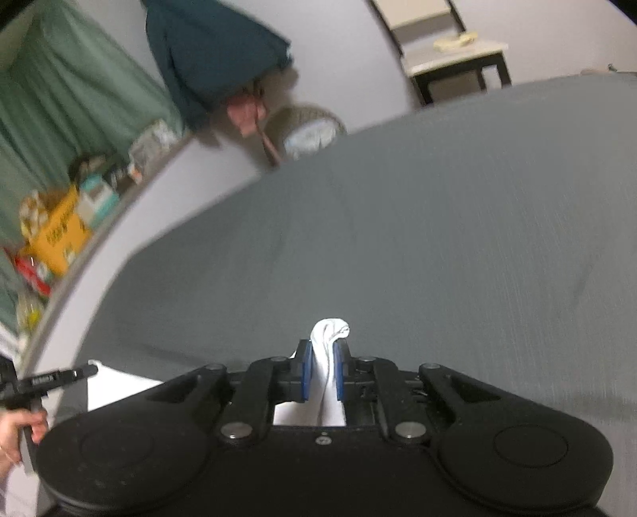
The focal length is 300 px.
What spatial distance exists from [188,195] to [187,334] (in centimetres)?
107.8

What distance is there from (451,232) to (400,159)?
15.4 cm

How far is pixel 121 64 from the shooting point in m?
0.866

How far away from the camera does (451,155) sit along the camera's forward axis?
0.292m

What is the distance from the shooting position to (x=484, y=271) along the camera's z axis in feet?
0.631

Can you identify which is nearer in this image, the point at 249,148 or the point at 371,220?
the point at 371,220

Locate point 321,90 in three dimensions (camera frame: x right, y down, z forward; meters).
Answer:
(-0.025, -1.076, 1.451)

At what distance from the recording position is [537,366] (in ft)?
0.446

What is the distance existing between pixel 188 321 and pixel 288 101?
1602 millimetres

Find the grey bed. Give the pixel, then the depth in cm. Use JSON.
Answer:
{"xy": [438, 238], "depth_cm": 23.2}

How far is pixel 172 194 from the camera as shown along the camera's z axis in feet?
3.667

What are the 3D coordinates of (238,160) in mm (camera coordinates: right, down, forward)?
(-518, -702, 1605)

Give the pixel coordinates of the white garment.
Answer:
(329,350)

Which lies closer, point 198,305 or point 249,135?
point 198,305

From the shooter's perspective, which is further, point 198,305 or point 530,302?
point 198,305

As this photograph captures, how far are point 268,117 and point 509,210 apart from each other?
1.662 metres

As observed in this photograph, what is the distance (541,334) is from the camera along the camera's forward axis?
0.145 metres

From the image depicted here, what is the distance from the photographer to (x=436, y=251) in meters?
0.226

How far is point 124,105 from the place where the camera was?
102.7 centimetres
